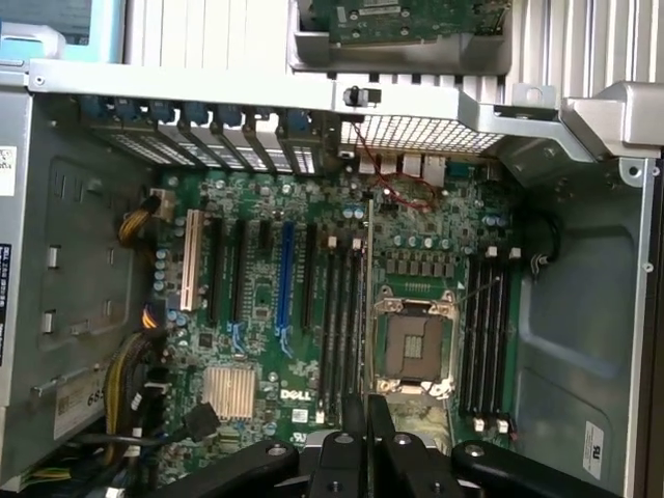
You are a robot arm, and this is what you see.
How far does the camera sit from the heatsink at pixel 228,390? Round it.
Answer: 0.35 meters
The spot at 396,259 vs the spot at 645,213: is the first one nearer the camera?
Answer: No
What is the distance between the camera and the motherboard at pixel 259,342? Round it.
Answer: 0.36 meters
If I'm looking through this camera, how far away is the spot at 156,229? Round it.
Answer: 0.36 meters
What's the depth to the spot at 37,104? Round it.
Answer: 0.22 meters
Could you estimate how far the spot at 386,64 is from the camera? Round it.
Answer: 0.38 meters
